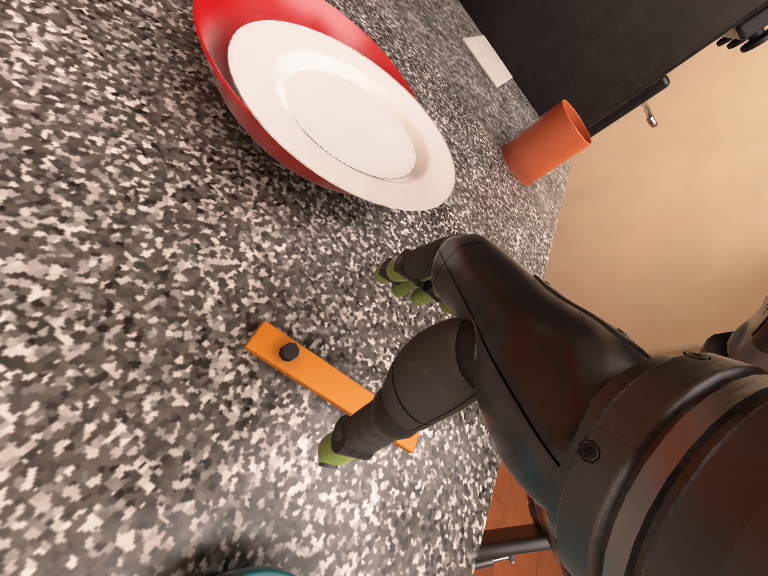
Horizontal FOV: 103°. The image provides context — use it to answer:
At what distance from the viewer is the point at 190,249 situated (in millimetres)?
238

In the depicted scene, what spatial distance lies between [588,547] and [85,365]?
250 millimetres

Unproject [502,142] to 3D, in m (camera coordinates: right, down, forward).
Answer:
(0.289, -0.355, 0.740)

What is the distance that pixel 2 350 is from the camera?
0.165m

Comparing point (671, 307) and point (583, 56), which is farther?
point (671, 307)

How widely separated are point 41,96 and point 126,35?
0.105 meters

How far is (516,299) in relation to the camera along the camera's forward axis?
9.0cm

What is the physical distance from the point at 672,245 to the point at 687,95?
29.81 inches

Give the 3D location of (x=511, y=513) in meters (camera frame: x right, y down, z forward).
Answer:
(0.632, 1.118, 1.504)

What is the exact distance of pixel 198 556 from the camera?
0.181 metres

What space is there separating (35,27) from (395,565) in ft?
1.648

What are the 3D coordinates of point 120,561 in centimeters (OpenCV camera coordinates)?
(-14.1, 14.7, 16.3)

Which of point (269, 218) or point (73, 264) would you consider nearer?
point (73, 264)

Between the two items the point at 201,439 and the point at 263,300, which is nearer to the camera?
the point at 201,439

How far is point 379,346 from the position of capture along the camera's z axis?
0.311 metres

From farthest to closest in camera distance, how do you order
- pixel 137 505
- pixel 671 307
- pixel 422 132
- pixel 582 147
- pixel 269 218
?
pixel 671 307
pixel 582 147
pixel 422 132
pixel 269 218
pixel 137 505

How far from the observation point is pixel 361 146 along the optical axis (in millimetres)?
319

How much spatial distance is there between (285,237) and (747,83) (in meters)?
2.013

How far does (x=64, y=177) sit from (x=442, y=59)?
0.758m

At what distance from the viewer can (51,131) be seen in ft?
0.697

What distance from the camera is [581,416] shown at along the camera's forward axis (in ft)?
0.206

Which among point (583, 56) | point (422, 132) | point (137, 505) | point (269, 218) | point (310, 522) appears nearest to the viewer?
point (137, 505)

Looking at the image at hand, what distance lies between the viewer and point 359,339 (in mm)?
300
